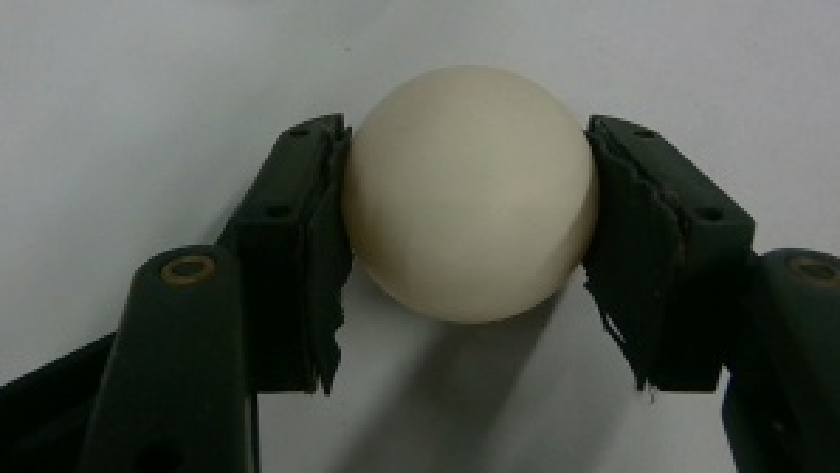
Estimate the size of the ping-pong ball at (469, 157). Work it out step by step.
True size ≈ 3.3 cm
Endpoints: (469, 68), (469, 322)
Size in pixels = 322 − 68 = 254 px
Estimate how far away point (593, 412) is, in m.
0.107
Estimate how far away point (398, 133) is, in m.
0.075
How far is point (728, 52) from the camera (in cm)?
13.0
